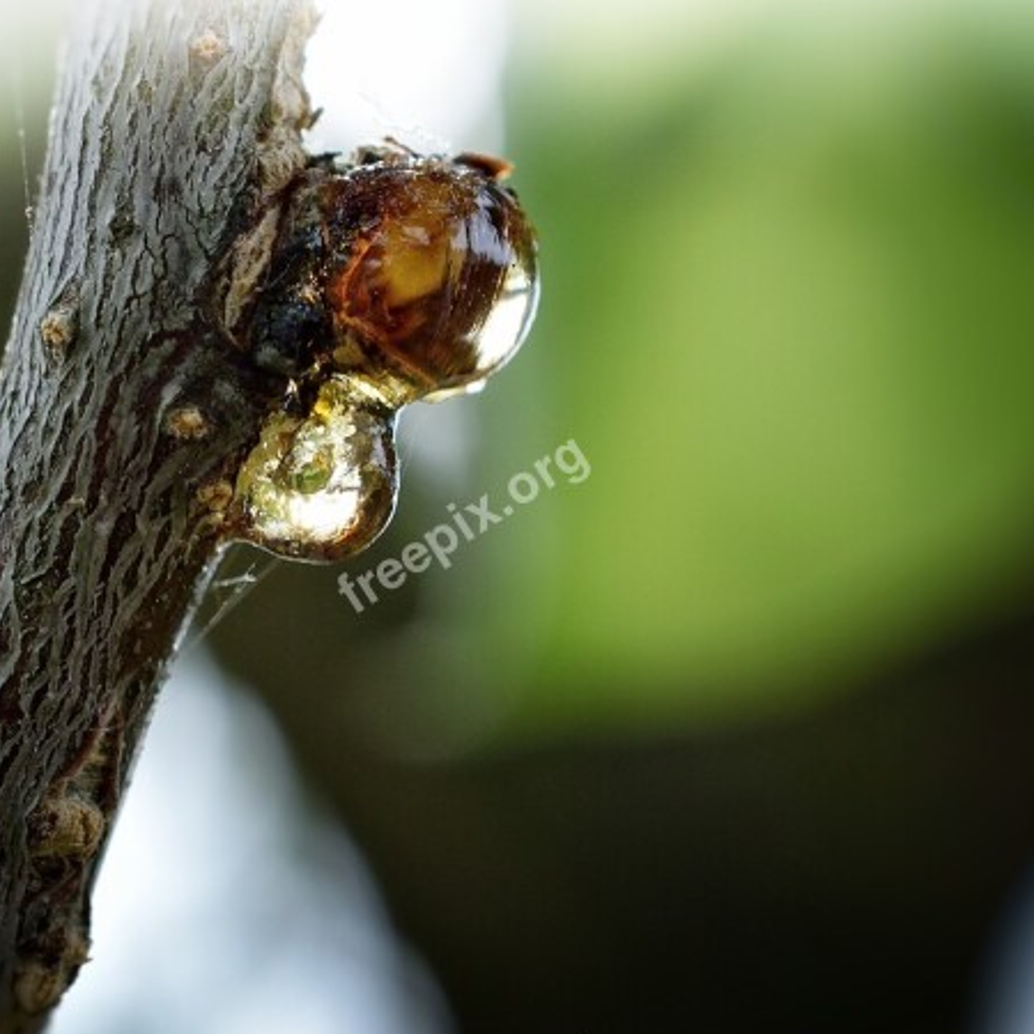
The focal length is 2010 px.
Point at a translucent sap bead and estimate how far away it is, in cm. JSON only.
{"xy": [430, 274], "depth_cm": 9.1}
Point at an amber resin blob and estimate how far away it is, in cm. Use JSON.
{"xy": [380, 336], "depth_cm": 9.1}
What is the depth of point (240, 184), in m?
0.091
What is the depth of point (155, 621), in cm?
9.5
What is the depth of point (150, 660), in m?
0.096
